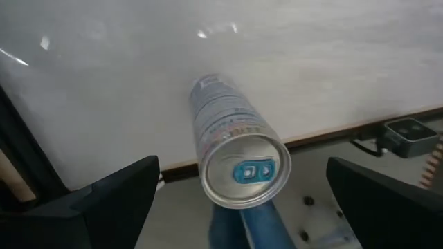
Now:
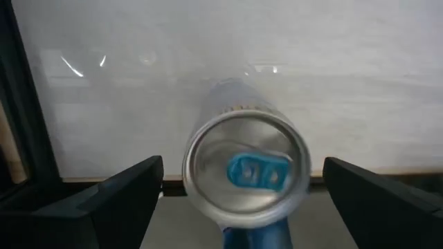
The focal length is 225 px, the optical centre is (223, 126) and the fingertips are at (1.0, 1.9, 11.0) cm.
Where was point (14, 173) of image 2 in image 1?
[20, 192]
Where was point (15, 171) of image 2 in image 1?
[20, 190]
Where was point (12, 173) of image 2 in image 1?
[17, 194]
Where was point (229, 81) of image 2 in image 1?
[209, 80]
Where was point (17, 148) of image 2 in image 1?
[17, 171]
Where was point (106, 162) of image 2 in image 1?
[107, 165]
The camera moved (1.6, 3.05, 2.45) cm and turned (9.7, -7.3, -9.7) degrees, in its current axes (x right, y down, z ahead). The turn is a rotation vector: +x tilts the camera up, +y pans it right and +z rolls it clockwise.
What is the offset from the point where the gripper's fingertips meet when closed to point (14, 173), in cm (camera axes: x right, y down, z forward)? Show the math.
In image 1: (20, 192)
Lens distortion: small
Corrected for the turn = (20, 192) rotated by (-9.7, 7.3, 9.7) degrees = (48, 194)
Parallax in x = 48 - 14 = 34 px
Pixels from centre = 48 - 223 = -175 px
Depth = (focal length * move right - pixels from centre * move ahead) / parallax = (225 * 1.6 - (-175) * 2.45) / 34 = (360 - (-428.75)) / 34 = 788.75 / 34 = 23.2 cm
Right of the camera ≈ -21.8 cm
Down from the camera ≈ 4.9 cm
From the fingertips = (right, down, depth) - fingertips = (-21.8, 4.9, 23.2) - (1.0, 1.9, 11.0) = (-22.8, 3.0, 12.2) cm
Between the fingers? no
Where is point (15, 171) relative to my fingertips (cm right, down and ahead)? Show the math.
In image 1: (20, 190)
Lens distortion: small
Corrected for the turn = (20, 190) rotated by (-9.7, 7.3, 9.7) degrees = (49, 192)
Parallax in x = 49 - 15 = 34 px
Pixels from centre = 49 - 223 = -174 px
Depth = (focal length * move right - pixels from centre * move ahead) / parallax = (225 * 1.6 - (-174) * 2.45) / 34 = (360 - (-426.3)) / 34 = 786.3 / 34 = 23.1 cm
Right of the camera ≈ -21.6 cm
Down from the camera ≈ 4.7 cm
From the fingertips = (right, down, depth) - fingertips = (-21.6, 4.7, 23.1) - (1.0, 1.9, 11.0) = (-22.6, 2.8, 12.1) cm
Between the fingers? no
